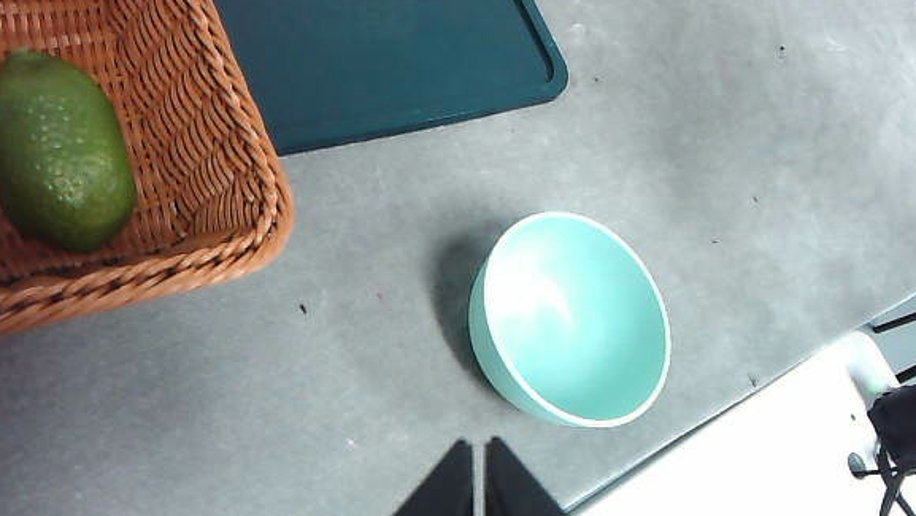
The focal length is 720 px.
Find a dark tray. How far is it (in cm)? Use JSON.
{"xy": [365, 8], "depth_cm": 45.9}
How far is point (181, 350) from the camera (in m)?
0.33
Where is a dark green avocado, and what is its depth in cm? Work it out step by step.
Position in the image: (54, 146)
Edge pixels: (17, 49), (90, 251)
Apparent size = √((90 − 17)² + (251 − 49)²) = 215 px
True size ≈ 8.6 cm
Distance = focal length × true size ÷ apparent size = 720 × 8.6 ÷ 215 = 28.8 cm
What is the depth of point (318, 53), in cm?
42.9
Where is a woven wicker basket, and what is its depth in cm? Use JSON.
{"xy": [200, 143], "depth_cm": 33.4}
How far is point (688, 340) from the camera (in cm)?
49.4
